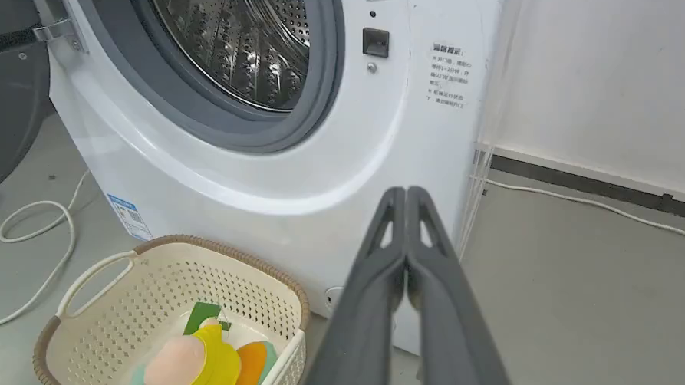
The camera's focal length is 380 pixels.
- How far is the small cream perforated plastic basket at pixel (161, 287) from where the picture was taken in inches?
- That's 25.3 inches.
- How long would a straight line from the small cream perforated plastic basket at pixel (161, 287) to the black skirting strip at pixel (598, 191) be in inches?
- Roughly 35.1 inches.
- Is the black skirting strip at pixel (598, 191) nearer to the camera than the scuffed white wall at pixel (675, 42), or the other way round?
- That would be the scuffed white wall.
